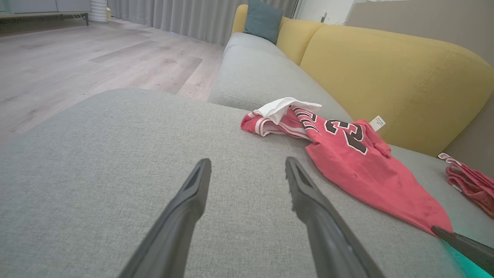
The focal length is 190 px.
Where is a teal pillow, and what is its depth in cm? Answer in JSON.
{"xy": [263, 21], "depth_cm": 238.7}
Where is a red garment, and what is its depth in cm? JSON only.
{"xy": [349, 151], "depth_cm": 30.6}
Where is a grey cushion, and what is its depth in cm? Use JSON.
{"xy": [259, 77], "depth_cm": 75.2}
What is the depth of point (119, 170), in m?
0.218
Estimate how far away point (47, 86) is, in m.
0.971
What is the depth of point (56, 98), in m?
0.907
